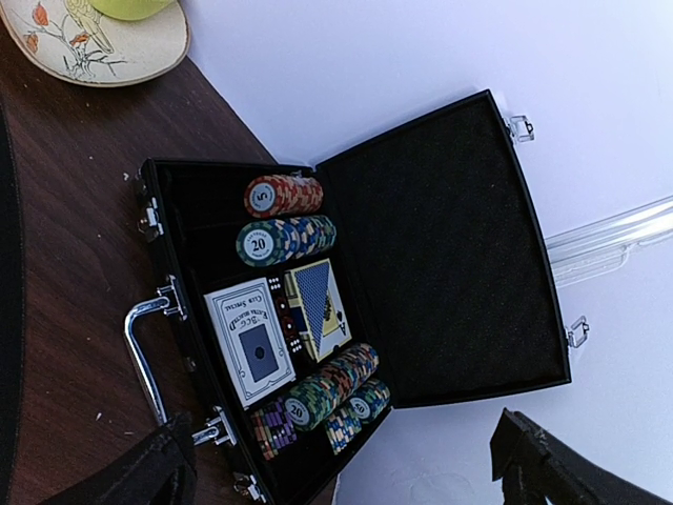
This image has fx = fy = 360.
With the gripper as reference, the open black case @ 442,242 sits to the right.
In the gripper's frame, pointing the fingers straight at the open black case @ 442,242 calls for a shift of 9.7 cm right and 4.6 cm down.
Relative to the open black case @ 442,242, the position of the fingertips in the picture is lower.
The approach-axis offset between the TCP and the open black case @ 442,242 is 25.9 cm.
